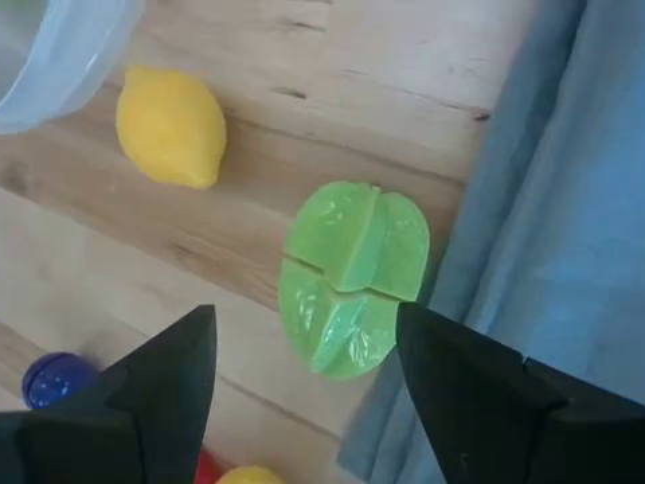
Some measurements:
- Is the pixel column number of the grey cloth at x=587, y=242 higher than that of the image's centre column?
- yes
- With sorted(objs, key=lambda o: o.x), would the yellow lemon appear after or before a detection at the image's centre column?
- before
- Moving the yellow lemon the least distance sideways to touch a side border, which border, left or right, would it touch?
- left
